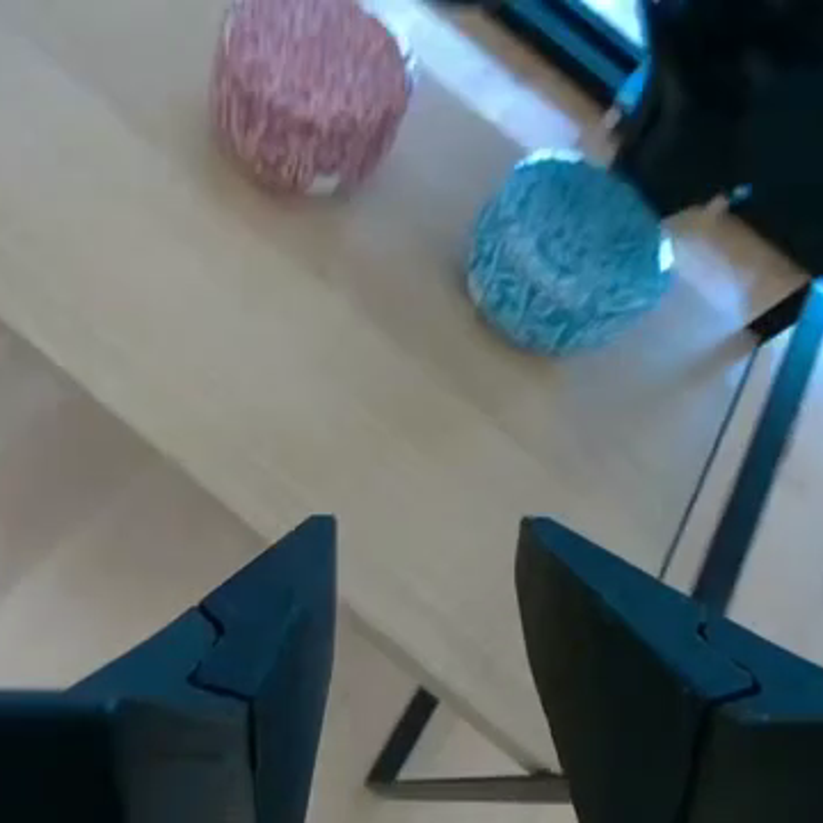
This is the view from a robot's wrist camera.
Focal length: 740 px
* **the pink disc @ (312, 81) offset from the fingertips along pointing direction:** 14.1 centimetres
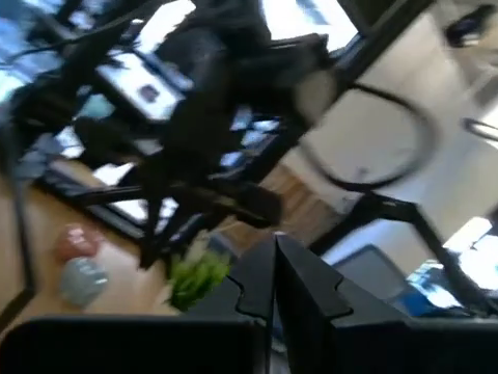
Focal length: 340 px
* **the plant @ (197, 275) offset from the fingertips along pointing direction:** 32.4 centimetres
